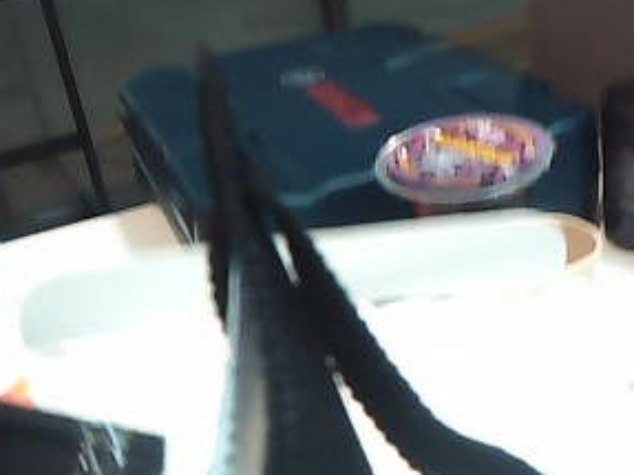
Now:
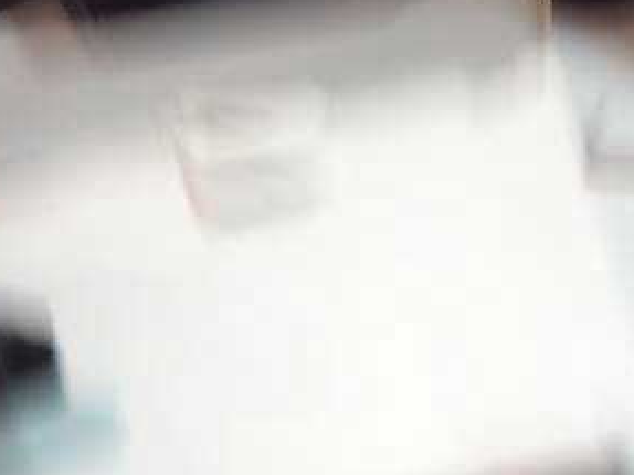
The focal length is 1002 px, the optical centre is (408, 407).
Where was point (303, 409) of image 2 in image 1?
out of view
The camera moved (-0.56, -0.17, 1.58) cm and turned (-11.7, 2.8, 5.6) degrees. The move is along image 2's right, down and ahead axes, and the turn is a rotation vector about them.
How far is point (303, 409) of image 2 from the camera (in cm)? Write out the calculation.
Same point in image 1: out of view, so can't triangulate
Depth by eye ≈ 17.4 cm
